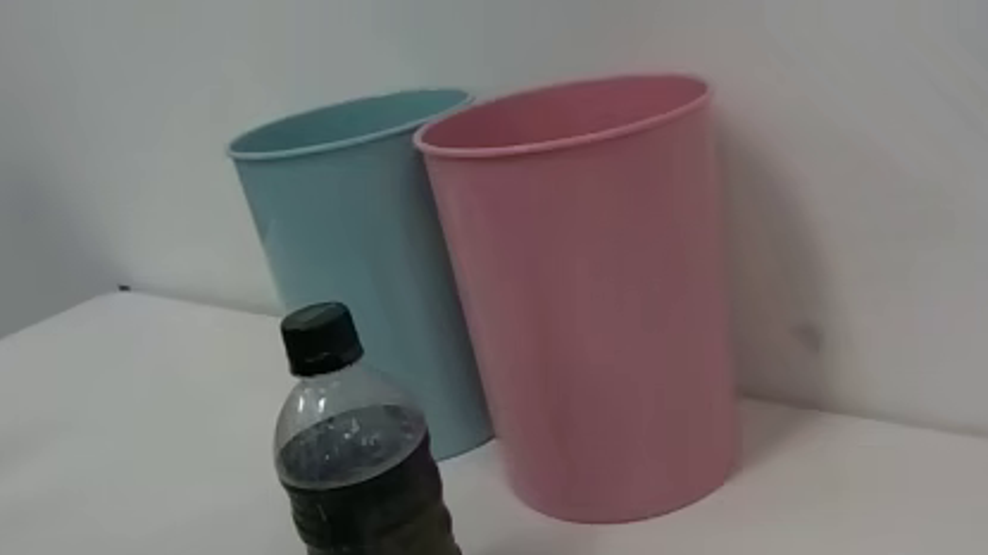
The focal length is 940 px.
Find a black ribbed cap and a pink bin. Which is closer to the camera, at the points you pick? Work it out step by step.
Black ribbed cap: at (324, 337), depth ≈ 38.7 cm
Pink bin: at (586, 256), depth ≈ 46.3 cm
Compare the depths: 38.7 < 46.3
Closer: black ribbed cap
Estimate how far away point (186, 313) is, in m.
1.00
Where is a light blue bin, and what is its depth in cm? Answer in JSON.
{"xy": [351, 203], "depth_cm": 54.7}
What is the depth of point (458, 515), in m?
0.57
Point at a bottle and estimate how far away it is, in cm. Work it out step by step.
Pixel: (363, 484)
Edge pixels: (296, 520), (436, 473)
Size in pixels = √((436 − 296)² + (520 − 473)²) = 148 px
Real size ≈ 6.4 cm
Distance from the camera = focal length × real size ÷ size in pixels = 940 × 6.4 ÷ 148 = 40.6 cm
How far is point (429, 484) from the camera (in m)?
0.42
